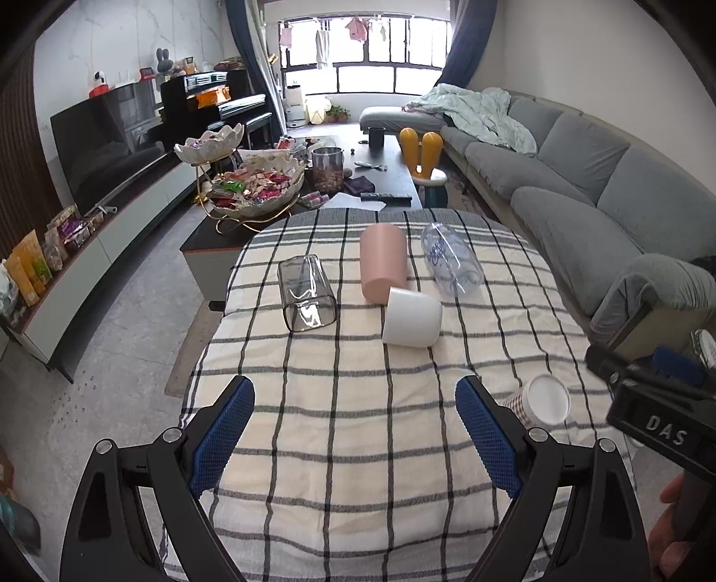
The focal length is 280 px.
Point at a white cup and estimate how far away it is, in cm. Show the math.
Pixel: (414, 316)
Opposite edges: (385, 314), (441, 322)
Span in pixels = √((441 - 385)² + (322 - 314)²) = 57 px
Real span ≈ 6.5 cm
Distance = focal length × real span / span in pixels = 280 × 6.5 / 57 = 31.9 cm
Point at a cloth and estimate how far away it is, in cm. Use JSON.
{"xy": [356, 476], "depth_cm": 23.2}
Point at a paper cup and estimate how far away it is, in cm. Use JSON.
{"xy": [540, 403], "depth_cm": 18.5}
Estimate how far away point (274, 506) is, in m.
0.207
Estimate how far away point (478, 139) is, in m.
1.513
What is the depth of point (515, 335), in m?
0.345
